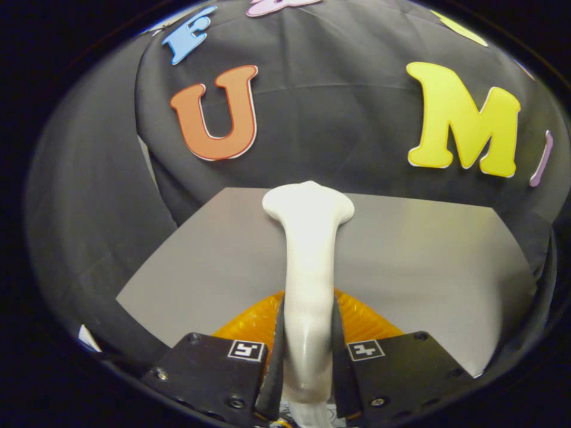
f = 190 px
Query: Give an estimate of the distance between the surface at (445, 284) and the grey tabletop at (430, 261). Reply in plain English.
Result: Around 2.9 cm.
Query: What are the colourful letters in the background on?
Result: A dark cloth
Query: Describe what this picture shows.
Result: A gripper holds a white object with a flared end over a grey surface, with colourful letters on a dark cloth behind it.
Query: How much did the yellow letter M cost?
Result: The photo doesn't show what the yellow M cost, so I can't tell.
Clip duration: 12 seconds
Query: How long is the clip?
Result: The clip is 12 seconds long.
